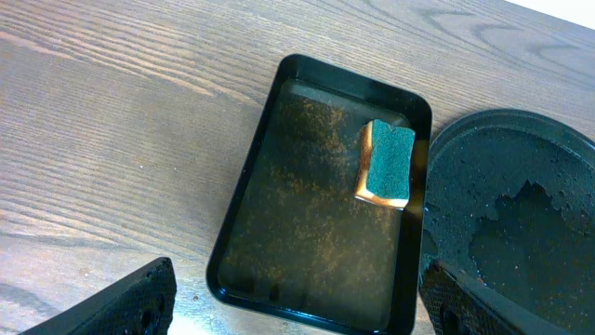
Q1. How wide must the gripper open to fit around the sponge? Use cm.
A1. 5.3 centimetres

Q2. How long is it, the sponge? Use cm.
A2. 9.2 centimetres

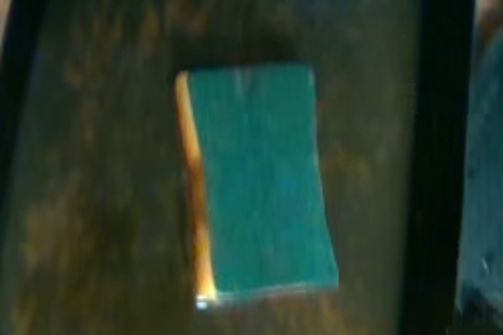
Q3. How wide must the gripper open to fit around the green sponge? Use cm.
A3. 5.1 centimetres

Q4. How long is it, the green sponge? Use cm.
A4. 8.7 centimetres

